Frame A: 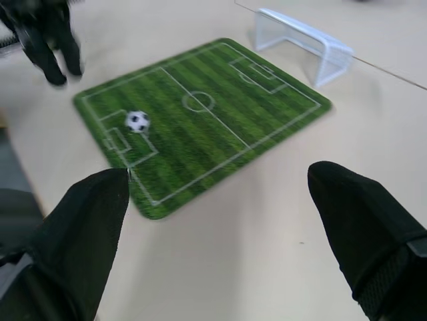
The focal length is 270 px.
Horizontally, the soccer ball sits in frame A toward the left.
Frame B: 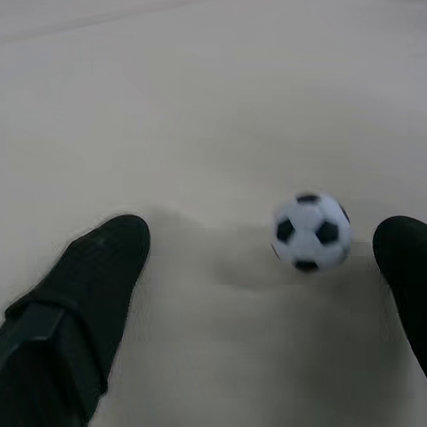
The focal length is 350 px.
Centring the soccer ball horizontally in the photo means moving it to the left.
